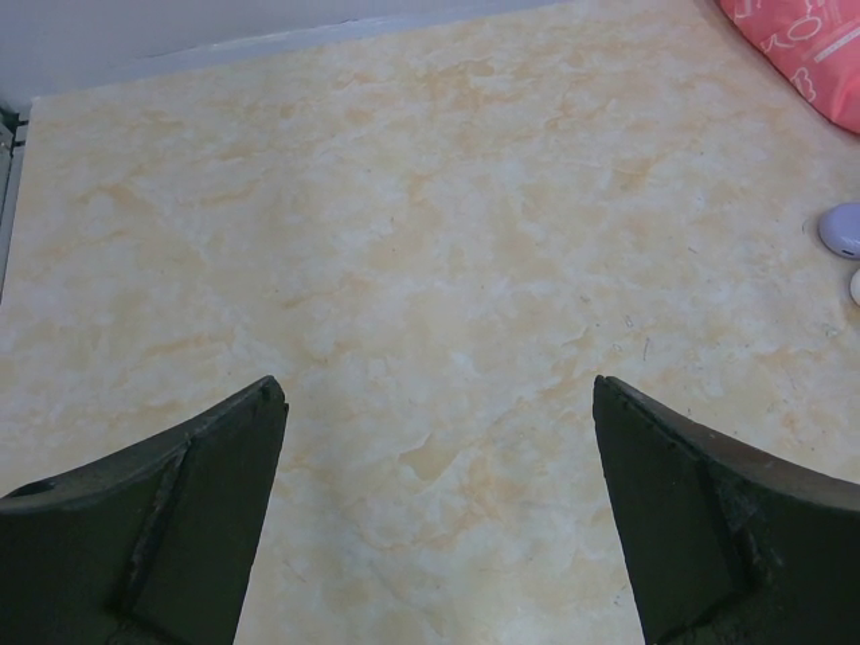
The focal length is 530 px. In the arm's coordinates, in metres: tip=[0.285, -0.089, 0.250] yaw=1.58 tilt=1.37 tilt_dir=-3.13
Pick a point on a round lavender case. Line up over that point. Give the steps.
Round lavender case: at (831, 225)
Going straight down, the gripper lands at: (459, 517)
Offset right in the picture ≈ 0.308 m
Offset up in the picture ≈ 0.220 m
Picture right, in the arm's axes = (cos(yaw), sin(yaw)) = (cos(1.58), sin(1.58)) = (-0.009, 1.000)
Picture up, in the arm's axes = (-sin(yaw), cos(yaw)) = (-1.000, -0.009)
Move = offset right * picture right + offset up * picture up = 0.308 * (-0.009, 1.000) + 0.220 * (-1.000, -0.009) = (-0.223, 0.306) m
Goal = tip + move = (0.285, -0.089) + (-0.223, 0.306) = (0.062, 0.217) m
Length of the move = sqrt((-0.223)^2 + 0.306^2) = 0.379 m
Lined up already (within 0.02 m)? 0.379 >= 0.02, so no
